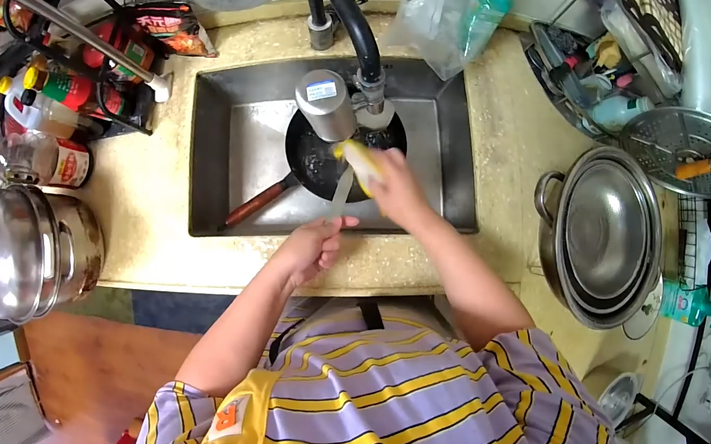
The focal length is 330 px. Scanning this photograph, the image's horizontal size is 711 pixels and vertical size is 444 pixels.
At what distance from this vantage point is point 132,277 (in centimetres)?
56.7

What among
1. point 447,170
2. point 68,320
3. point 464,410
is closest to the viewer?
point 464,410

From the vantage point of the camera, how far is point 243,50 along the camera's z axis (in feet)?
1.89

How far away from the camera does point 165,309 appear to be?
1.35 metres

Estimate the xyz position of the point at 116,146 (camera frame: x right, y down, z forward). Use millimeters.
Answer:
(-527, -181, 569)

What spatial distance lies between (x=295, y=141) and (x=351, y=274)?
355 millimetres

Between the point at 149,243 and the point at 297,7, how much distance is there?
57.6cm

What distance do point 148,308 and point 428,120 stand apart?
4.957 feet

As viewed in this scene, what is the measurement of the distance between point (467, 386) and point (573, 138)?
0.62 metres

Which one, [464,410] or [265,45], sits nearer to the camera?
[464,410]

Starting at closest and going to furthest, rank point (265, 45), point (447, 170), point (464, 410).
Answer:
1. point (464, 410)
2. point (265, 45)
3. point (447, 170)

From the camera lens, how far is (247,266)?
574 mm

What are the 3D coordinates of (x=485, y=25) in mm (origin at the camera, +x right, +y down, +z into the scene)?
(224, -325, 436)

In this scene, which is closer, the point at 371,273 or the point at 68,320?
the point at 371,273

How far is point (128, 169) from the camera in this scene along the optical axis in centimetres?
57.1

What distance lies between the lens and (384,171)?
1.661 ft

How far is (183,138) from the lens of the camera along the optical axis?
577mm

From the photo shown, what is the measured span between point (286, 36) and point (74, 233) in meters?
0.58

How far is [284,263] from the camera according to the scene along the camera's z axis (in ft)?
1.42

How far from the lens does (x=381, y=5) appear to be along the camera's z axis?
1.746 feet

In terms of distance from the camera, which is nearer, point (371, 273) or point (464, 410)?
point (464, 410)

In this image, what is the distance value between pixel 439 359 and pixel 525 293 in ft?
1.27

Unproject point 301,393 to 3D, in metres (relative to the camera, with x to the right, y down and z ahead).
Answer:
(-0.045, 0.152, 0.258)
